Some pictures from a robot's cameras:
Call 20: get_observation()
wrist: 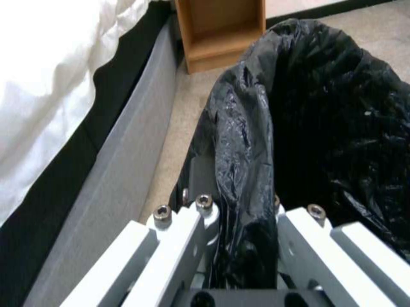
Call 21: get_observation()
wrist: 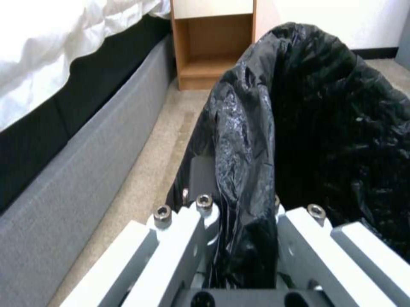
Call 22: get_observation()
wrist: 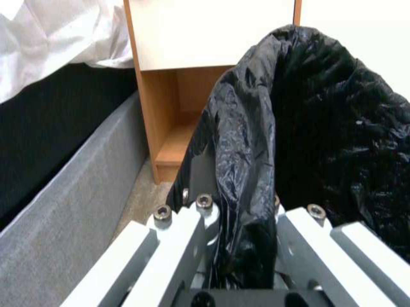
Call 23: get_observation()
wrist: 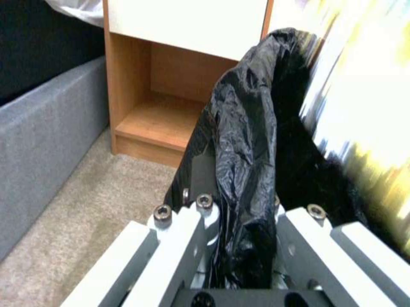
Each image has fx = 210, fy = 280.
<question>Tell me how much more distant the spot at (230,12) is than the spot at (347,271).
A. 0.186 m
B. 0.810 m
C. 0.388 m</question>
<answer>C</answer>
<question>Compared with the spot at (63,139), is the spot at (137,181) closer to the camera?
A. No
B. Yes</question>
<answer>A</answer>
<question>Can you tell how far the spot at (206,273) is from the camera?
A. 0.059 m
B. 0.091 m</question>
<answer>B</answer>
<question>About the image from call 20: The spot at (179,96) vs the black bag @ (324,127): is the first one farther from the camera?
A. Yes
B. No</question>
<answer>A</answer>
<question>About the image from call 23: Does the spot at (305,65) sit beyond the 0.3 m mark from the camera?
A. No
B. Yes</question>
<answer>A</answer>
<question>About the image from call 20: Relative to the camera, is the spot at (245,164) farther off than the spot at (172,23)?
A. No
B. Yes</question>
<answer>A</answer>
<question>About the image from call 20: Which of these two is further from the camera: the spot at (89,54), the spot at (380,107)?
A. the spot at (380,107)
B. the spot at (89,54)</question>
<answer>B</answer>
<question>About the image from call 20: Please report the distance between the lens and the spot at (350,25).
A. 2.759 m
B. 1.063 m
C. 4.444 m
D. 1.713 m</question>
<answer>B</answer>
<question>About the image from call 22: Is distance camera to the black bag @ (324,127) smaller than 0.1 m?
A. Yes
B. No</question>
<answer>B</answer>
